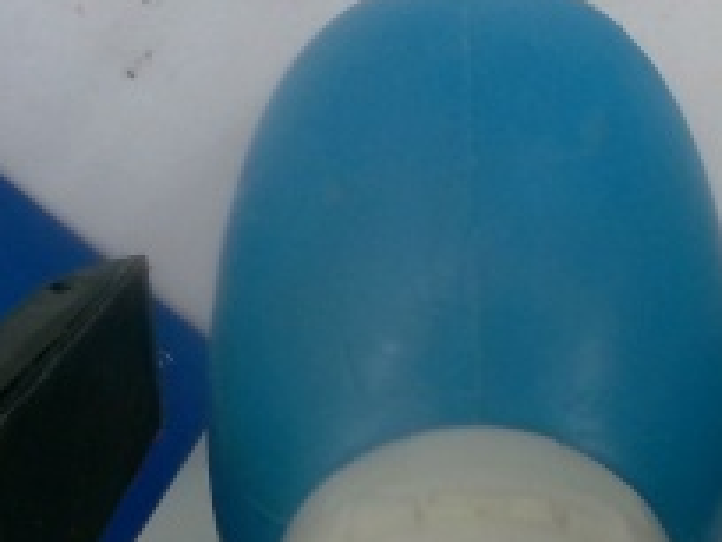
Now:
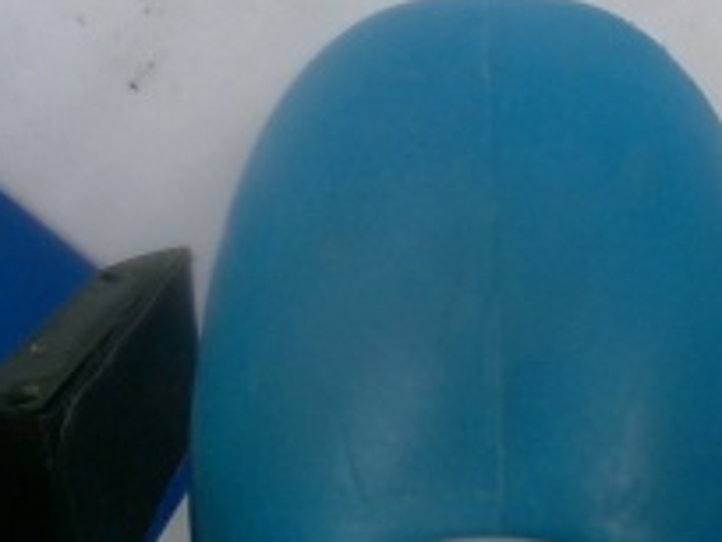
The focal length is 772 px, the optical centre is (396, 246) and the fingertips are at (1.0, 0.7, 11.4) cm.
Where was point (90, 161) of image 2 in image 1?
[89, 146]
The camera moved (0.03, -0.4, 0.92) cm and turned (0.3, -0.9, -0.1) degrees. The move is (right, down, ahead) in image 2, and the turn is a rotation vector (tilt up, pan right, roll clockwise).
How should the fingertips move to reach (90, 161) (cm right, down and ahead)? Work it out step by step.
Same point in image 1: (89, 146)
Lens distortion: small, but the shift is too small to rely on once the turn is undone
Estimated depth ~ 21.5 cm
Right of the camera = (x - centre x) * depth / focal length = (90 - 396) * 21.5 / 772 = -8.5 cm
Down from the camera = (y - centre y) * depth / focal length = (161 - 246) * 21.5 / 772 = -2.4 cm
Offset = (right, down, depth) - fingertips = (-8.5, -2.4, 21.5) - (1.0, 0.7, 11.4) = (-9.5, -3.1, 10.1) cm
Would the fingertips close on that exact spot? no
